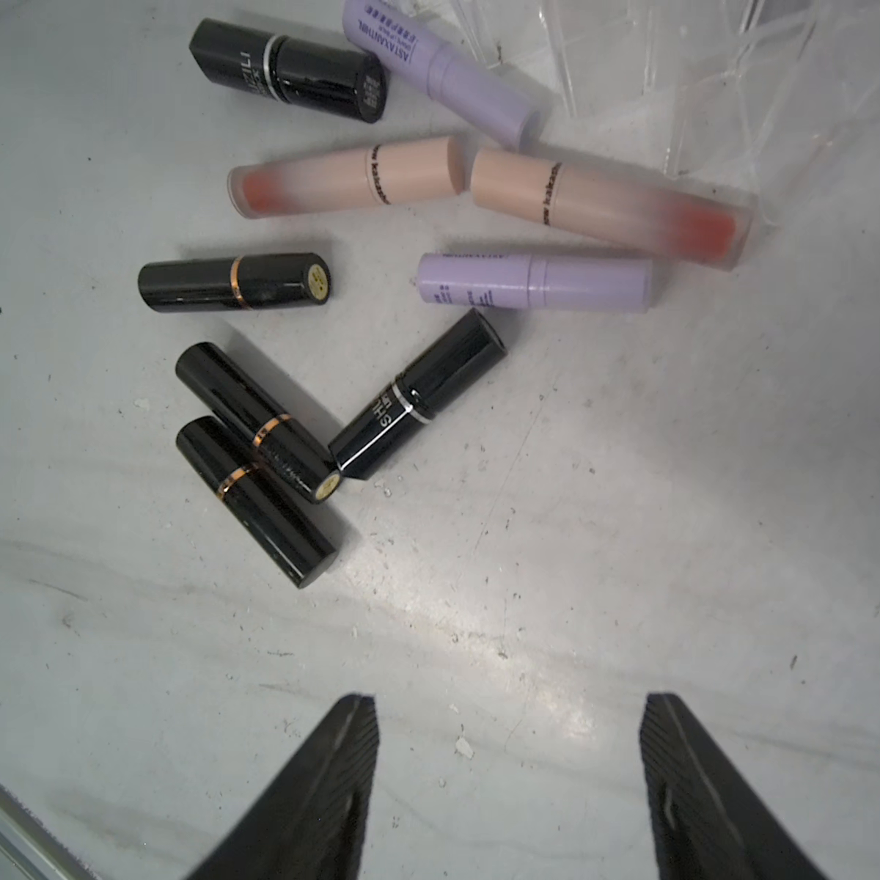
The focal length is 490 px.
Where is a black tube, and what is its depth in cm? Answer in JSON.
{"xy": [295, 71], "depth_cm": 18.2}
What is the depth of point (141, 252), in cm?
22.5
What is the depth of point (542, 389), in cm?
18.5
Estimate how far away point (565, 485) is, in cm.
18.5
